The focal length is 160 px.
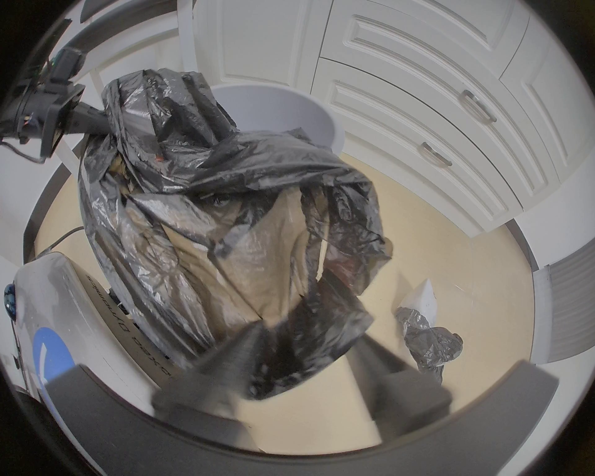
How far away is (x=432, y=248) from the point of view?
406mm

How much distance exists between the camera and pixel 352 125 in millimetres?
397

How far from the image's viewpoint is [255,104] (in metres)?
0.192

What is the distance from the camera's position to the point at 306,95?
169mm

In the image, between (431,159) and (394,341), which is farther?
(431,159)

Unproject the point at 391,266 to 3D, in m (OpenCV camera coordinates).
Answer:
(0.232, 0.070, 0.360)

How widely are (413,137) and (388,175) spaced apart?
0.160m

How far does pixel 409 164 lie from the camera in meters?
0.404

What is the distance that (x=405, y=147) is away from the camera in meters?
0.369

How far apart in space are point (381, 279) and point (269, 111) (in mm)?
400

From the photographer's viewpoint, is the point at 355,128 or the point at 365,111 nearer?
the point at 365,111

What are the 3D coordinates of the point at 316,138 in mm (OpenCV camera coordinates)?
(23, -125, 180)

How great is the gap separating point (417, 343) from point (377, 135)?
52.2 cm

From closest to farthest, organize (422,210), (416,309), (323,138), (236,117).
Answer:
(323,138)
(236,117)
(416,309)
(422,210)

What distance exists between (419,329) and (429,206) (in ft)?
1.449

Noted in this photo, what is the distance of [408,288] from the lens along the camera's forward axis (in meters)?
0.345

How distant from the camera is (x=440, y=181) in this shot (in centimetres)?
38.3

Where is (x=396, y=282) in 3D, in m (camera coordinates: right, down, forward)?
(0.239, 0.108, 0.346)

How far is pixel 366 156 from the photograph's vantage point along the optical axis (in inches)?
18.43

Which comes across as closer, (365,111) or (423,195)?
(365,111)

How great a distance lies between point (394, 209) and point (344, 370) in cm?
43.6

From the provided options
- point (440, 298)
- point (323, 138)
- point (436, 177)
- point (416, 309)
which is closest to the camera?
point (323, 138)

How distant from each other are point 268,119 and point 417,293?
0.419 m
